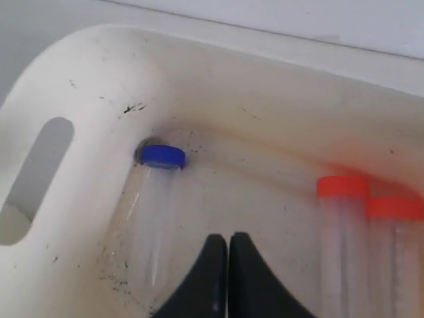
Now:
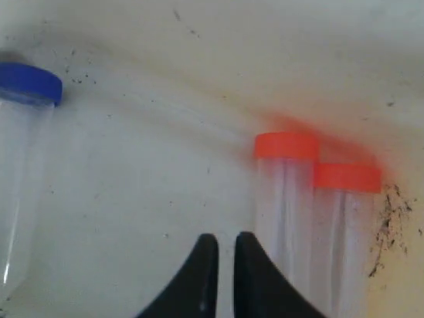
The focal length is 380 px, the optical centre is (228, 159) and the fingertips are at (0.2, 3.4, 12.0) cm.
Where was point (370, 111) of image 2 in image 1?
[386, 156]
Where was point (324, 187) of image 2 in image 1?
[375, 217]
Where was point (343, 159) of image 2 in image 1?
[390, 193]
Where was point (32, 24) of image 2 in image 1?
[166, 119]
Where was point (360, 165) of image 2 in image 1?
[402, 198]
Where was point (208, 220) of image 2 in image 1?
[285, 245]
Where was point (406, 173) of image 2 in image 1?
out of view
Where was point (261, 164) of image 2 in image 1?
[322, 200]
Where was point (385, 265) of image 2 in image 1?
out of view
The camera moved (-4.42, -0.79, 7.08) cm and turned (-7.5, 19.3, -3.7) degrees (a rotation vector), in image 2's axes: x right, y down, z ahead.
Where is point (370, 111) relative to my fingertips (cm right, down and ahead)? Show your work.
In image 1: (386, 156)
Lens distortion: small
With the camera's turn undone = (386, 156) rotated by (7.5, -19.3, 3.7) degrees = (252, 113)
Parallax in x = 252 - 370 = -118 px
Pixels from centre = 252 - 228 = 24 px
Depth = (focal length * move right - pixels from centre * move ahead) / parallax = (380 * (-4.42) - 24 * 7.08) / (-118) = (-1679.6 - 169.92) / (-118) = -1849.52 / (-118) = 15.7 cm
Right of the camera = (x - centre x) * depth / focal length = (370 - 228) * 15.7 / 380 = 5.9 cm
Down from the camera = (y - centre y) * depth / focal length = (111 - 159) * 15.7 / 380 = -2.0 cm
From the fingertips = (right, down, depth) - fingertips = (5.9, -2.0, 15.7) - (0.2, 3.4, 12.0) = (5.7, -5.4, 3.7) cm
Between the fingers? no
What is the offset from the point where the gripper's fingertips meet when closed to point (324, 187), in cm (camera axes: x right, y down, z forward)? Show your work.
In image 1: (375, 217)
Lens distortion: small
With the camera's turn undone = (375, 217) rotated by (7.5, -19.3, 3.7) degrees = (237, 169)
Parallax in x = 237 - 324 = -87 px
Pixels from centre = 237 - 228 = 9 px
Depth = (focal length * move right - pixels from centre * move ahead) / parallax = (380 * (-4.42) - 9 * 7.08) / (-87) = (-1679.6 - 63.72) / (-87) = -1743.32 / (-87) = 20.0 cm
Right of the camera = (x - centre x) * depth / focal length = (324 - 228) * 20.0 / 380 = 5.1 cm
Down from the camera = (y - centre y) * depth / focal length = (187 - 159) * 20.0 / 380 = 1.5 cm
From the fingertips = (right, down, depth) - fingertips = (5.1, 1.5, 20.0) - (0.2, 3.4, 12.0) = (4.9, -1.9, 8.0) cm
Between the fingers? no
